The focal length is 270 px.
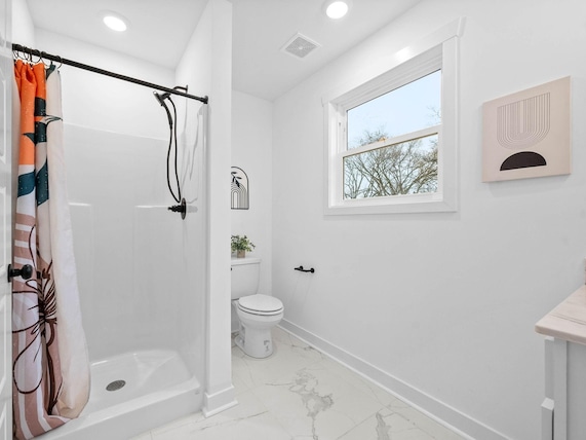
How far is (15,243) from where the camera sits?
3.48 ft

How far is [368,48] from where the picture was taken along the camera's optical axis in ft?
6.31

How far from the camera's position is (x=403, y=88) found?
1.87 m

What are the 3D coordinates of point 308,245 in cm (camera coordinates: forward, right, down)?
(242, 13, 22)

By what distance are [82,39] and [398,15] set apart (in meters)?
2.18

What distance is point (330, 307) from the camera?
220 cm

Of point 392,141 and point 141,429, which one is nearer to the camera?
point 141,429

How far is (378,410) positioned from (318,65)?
2495 mm

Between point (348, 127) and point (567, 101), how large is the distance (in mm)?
1328

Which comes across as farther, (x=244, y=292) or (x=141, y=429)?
(x=244, y=292)

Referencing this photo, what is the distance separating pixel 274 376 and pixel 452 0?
8.12ft

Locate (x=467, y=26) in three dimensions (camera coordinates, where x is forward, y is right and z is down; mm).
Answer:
(1433, 893, -996)

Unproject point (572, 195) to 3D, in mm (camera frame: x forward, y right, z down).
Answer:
(1146, 1123, -98)

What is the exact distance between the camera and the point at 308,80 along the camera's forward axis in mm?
2439

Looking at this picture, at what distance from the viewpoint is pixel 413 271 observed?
5.46ft

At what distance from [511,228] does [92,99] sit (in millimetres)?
2710

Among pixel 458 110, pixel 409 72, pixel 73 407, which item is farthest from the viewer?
pixel 409 72

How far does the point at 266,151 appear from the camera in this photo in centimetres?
284

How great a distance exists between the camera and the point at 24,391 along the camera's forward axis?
3.56ft

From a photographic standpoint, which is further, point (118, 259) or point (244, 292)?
point (244, 292)

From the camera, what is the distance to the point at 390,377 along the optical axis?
1.75m

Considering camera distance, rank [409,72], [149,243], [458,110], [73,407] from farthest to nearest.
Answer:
[149,243]
[409,72]
[458,110]
[73,407]

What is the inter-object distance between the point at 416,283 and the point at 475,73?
3.79 feet
